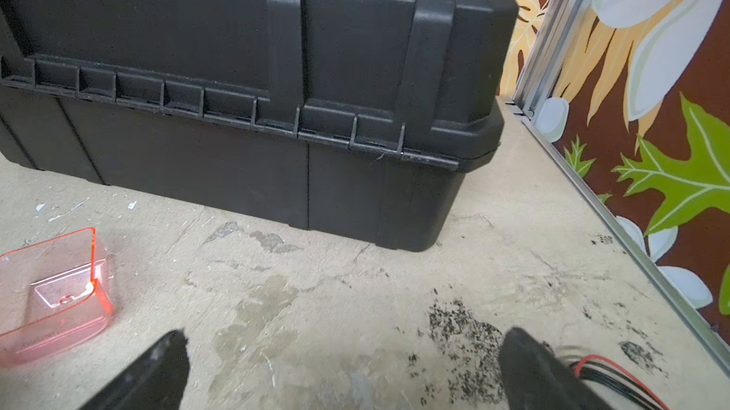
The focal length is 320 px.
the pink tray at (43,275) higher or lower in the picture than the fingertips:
higher
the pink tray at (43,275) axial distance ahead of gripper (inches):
4
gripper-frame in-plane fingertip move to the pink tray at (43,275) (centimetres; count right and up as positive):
[-20, -7]
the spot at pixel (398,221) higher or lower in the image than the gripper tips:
higher
